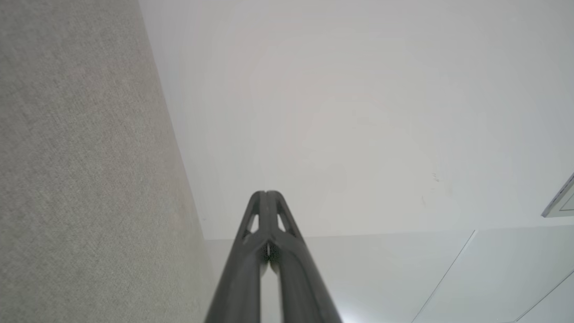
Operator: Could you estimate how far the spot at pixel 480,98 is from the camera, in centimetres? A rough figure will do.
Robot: The depth is 45 cm.
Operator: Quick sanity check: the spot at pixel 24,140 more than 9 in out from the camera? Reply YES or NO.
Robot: NO
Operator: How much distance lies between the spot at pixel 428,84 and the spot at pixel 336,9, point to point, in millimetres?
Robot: Estimated: 194 mm.
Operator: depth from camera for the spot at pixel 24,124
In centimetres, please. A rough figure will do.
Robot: It's 13 cm away.
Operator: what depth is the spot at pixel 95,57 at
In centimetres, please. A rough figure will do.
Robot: Close to 19 cm.
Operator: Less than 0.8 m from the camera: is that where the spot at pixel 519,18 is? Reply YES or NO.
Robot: YES
